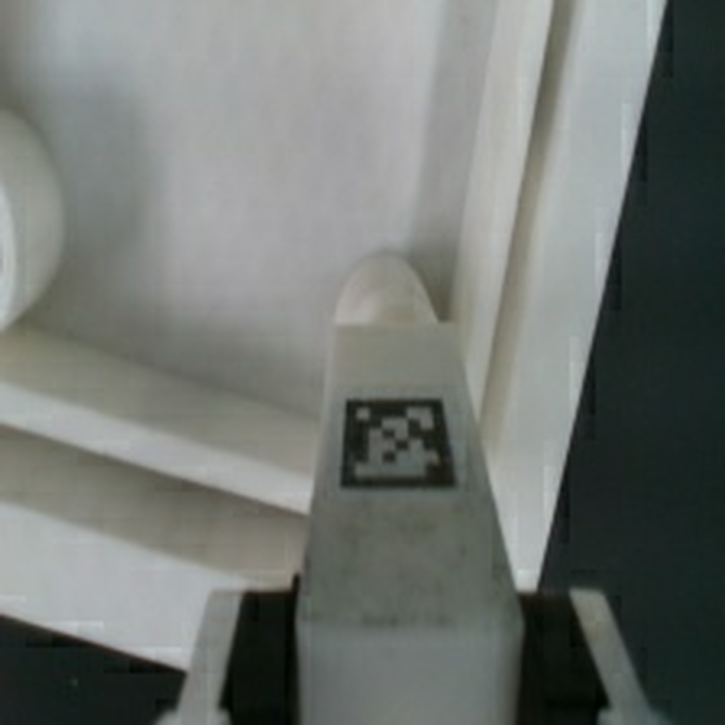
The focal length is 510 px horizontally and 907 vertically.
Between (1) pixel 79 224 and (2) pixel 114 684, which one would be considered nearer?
(1) pixel 79 224

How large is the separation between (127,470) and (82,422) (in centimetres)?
2.1

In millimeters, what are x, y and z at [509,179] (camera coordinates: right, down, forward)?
(37, -26, 134)

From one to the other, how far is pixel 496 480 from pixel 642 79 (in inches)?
2.75

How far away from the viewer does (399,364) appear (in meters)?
0.097

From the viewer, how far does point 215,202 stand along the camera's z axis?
0.156 meters

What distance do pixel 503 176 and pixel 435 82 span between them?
0.032 m

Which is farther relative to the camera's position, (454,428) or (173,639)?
(173,639)

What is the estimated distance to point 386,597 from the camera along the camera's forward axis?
0.219ft

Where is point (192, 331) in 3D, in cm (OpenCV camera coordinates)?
(-5.5, -0.4, 16.1)

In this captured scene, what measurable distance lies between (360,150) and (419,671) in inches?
4.28

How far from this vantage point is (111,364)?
0.156 meters

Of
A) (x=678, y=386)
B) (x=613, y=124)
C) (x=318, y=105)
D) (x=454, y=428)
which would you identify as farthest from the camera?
(x=678, y=386)

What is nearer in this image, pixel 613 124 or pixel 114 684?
pixel 613 124

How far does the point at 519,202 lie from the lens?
0.137 meters

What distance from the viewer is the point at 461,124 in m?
0.157

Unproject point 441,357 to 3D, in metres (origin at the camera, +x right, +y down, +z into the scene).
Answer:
(0.014, 0.000, 0.099)

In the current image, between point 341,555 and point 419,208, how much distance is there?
101 millimetres

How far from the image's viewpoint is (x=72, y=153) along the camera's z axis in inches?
5.95

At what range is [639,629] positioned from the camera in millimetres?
193

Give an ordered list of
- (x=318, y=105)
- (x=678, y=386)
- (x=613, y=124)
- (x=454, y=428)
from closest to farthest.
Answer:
(x=454, y=428) < (x=613, y=124) < (x=318, y=105) < (x=678, y=386)

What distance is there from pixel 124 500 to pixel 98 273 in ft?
0.132

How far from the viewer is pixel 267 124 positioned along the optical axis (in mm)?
154
